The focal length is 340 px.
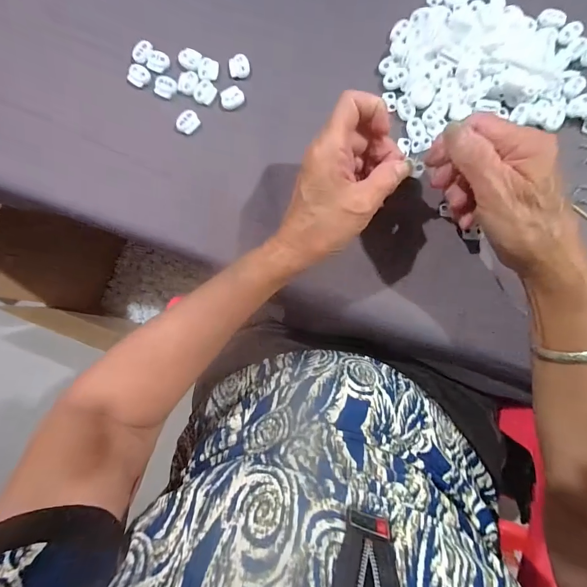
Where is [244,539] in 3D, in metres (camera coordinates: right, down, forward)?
(-0.027, 0.133, 0.180)

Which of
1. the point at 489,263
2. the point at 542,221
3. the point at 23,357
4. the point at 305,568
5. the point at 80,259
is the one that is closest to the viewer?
the point at 305,568

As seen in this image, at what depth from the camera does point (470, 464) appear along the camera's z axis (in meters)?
0.32

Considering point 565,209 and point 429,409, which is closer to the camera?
point 565,209

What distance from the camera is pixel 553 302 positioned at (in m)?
0.23

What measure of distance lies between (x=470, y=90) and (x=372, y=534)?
0.36 m

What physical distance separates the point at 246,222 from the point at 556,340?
10.53 inches

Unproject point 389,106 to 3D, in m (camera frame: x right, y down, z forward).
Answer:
(0.090, -0.176, 0.315)

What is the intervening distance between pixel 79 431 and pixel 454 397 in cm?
36.2

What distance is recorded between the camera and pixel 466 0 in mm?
308

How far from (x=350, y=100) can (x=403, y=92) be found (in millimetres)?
115

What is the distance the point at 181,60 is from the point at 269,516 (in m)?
0.39

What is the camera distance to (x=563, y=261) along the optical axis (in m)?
0.22

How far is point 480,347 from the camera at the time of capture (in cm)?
33.2

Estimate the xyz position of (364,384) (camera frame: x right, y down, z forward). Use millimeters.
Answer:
(66, 84, 310)

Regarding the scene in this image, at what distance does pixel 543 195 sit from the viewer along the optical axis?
209mm

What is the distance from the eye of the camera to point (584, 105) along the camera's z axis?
0.29m

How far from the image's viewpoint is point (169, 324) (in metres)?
0.26

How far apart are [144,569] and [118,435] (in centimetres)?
10.5

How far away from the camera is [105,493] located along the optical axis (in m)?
0.22

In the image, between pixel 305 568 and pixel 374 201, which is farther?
pixel 374 201

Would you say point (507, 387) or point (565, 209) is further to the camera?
point (507, 387)

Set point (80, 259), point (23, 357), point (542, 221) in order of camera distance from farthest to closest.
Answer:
point (23, 357)
point (80, 259)
point (542, 221)
